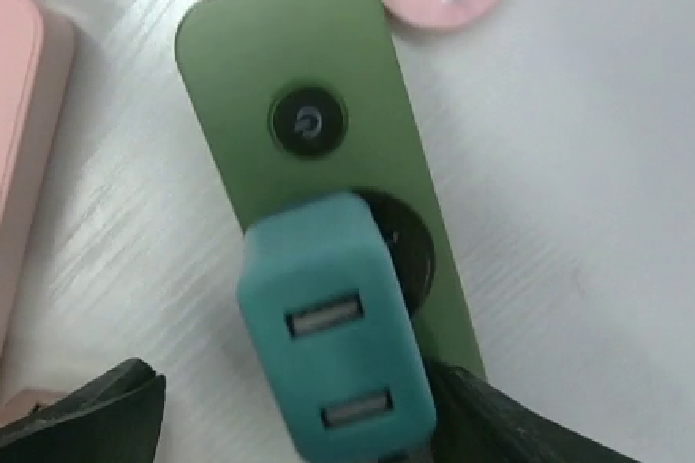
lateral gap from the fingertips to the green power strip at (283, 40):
0.2 cm to the left
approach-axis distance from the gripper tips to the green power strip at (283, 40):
4.2 cm
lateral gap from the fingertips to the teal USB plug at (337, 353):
0.8 cm to the right
